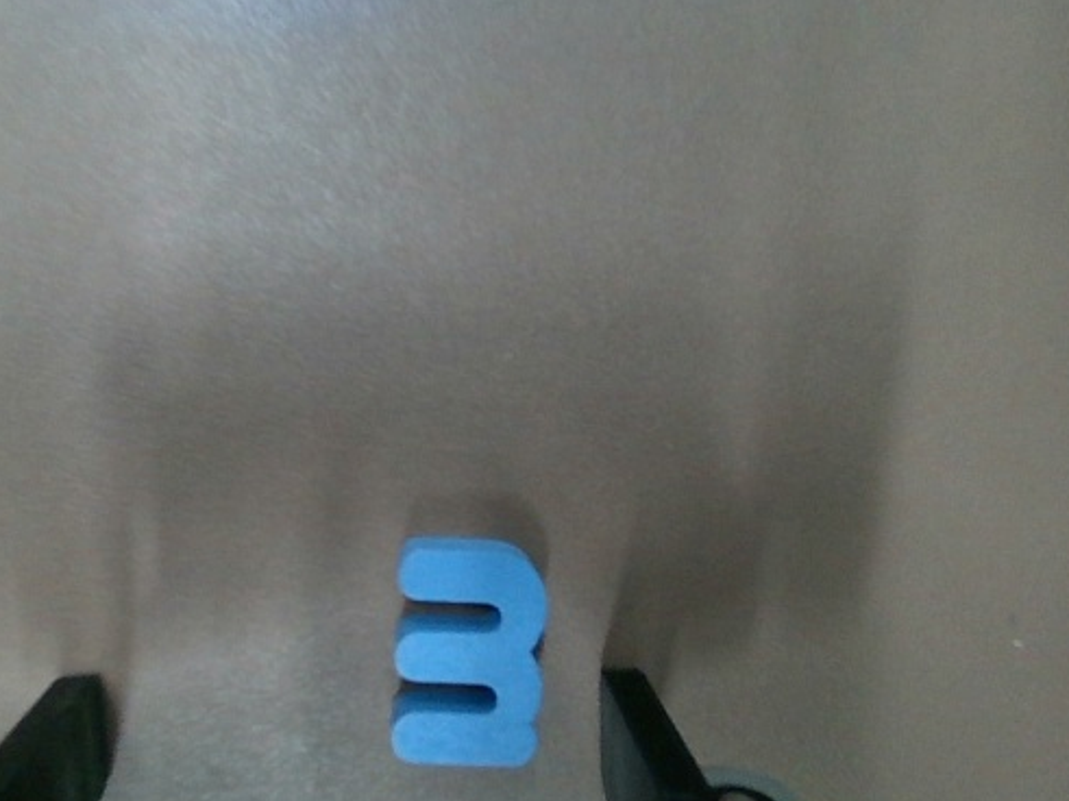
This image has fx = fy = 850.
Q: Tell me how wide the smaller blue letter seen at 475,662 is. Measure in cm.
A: 2.2 centimetres
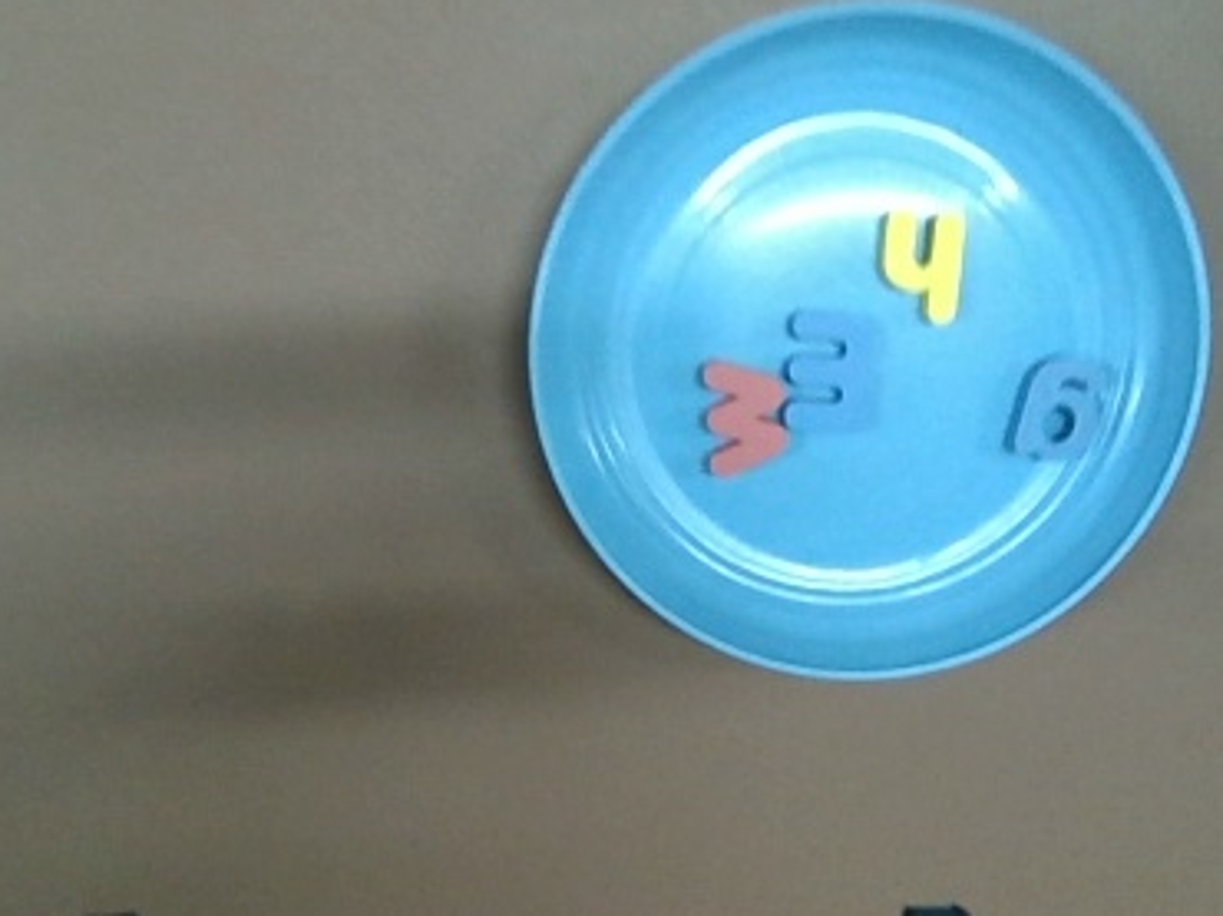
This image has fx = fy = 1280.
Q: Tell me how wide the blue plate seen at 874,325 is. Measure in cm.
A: 19.8 centimetres
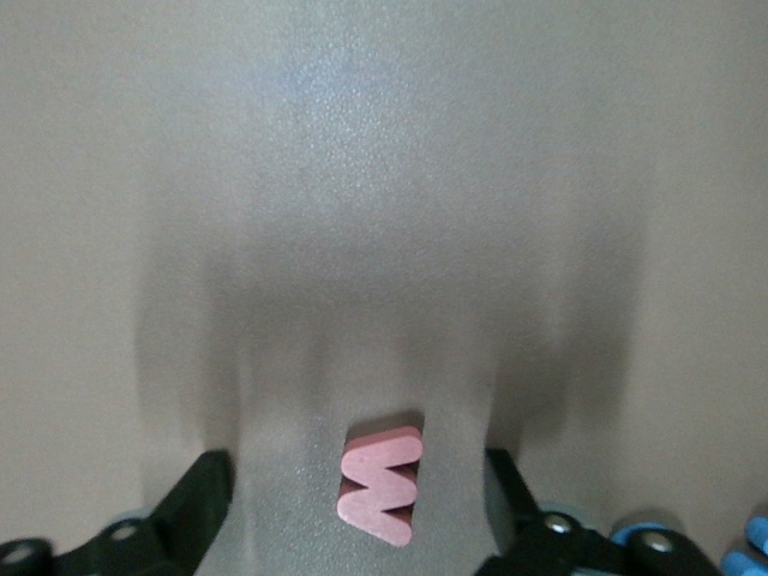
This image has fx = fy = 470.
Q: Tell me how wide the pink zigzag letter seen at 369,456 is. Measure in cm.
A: 2.4 centimetres
